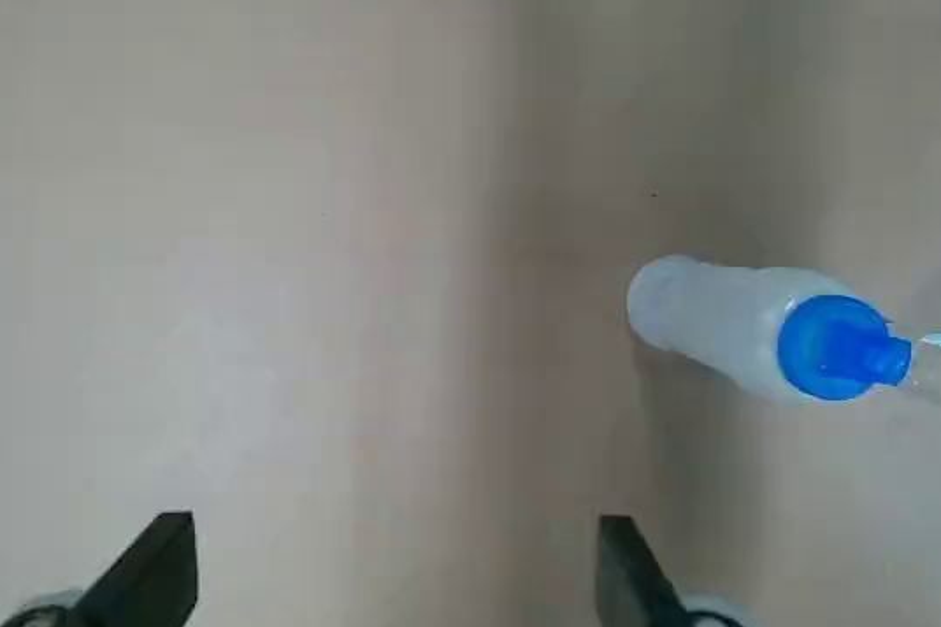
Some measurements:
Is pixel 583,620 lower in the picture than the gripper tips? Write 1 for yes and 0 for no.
1
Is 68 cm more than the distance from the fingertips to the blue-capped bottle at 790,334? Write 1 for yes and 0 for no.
1
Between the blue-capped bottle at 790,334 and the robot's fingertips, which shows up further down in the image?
the robot's fingertips
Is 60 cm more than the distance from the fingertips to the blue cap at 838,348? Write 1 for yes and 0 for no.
1
